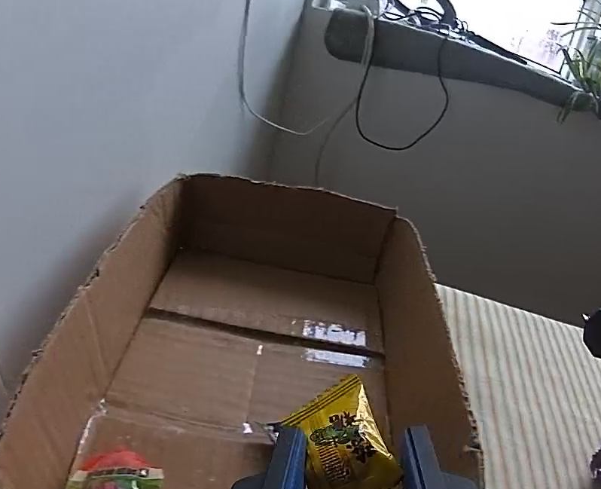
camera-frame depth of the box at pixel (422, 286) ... 0.260m
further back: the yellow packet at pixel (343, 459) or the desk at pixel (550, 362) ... the desk
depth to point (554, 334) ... 0.344m
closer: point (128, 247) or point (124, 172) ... point (128, 247)
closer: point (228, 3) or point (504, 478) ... point (504, 478)
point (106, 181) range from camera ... 0.264m
